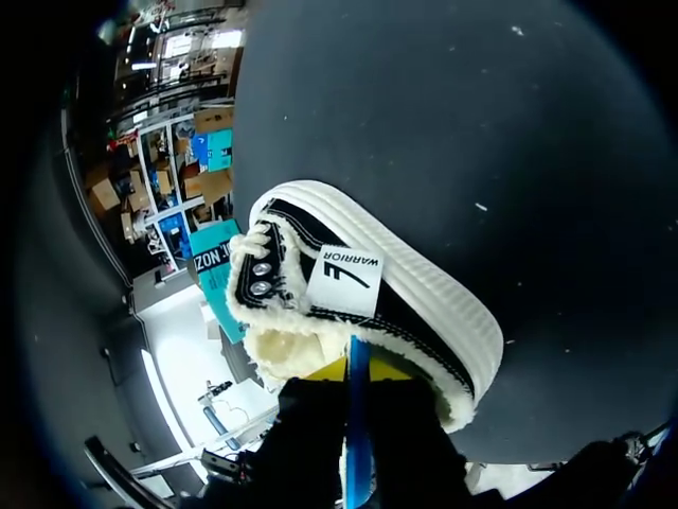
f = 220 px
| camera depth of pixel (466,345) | 9 centimeters |
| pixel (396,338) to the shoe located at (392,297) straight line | 2 centimeters |
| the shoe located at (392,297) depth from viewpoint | 11 centimeters |
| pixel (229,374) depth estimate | 268 centimeters |
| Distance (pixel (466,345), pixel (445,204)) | 7 centimeters |
